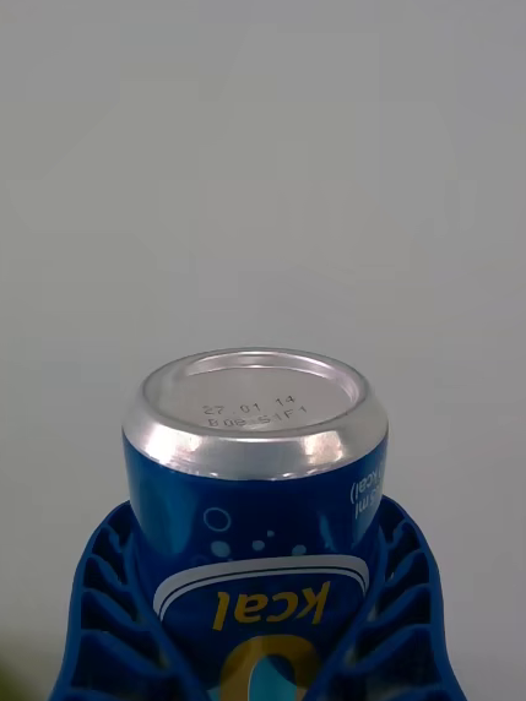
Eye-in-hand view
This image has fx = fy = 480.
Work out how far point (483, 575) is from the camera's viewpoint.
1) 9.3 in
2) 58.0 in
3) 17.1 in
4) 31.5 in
1

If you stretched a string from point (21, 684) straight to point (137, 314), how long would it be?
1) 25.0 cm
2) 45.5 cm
1

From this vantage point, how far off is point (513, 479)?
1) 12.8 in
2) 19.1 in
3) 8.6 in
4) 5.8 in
3

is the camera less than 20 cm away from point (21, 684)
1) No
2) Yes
1

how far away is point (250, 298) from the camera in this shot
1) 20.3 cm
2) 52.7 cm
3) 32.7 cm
1

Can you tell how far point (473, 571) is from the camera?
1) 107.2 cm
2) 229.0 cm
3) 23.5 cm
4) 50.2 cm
3

